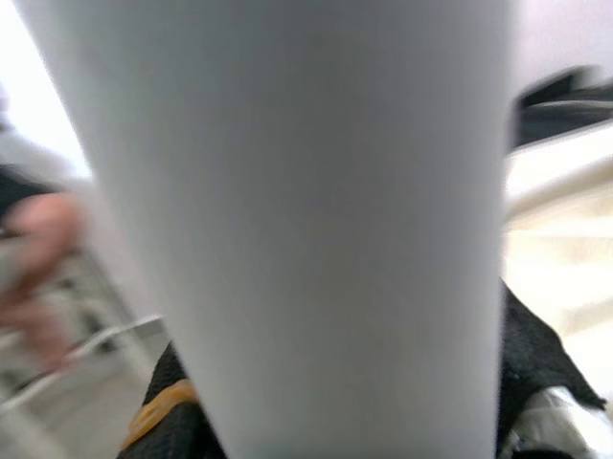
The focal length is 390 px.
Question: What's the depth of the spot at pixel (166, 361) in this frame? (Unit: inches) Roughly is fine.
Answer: about 3 in

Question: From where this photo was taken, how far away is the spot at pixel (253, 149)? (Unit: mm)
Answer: about 46 mm

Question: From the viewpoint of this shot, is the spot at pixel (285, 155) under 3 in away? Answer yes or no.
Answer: yes

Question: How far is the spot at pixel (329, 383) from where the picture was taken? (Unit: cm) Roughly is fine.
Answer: about 6 cm

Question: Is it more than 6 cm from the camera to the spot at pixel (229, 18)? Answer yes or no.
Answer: no

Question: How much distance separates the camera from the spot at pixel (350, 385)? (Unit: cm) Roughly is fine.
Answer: about 6 cm

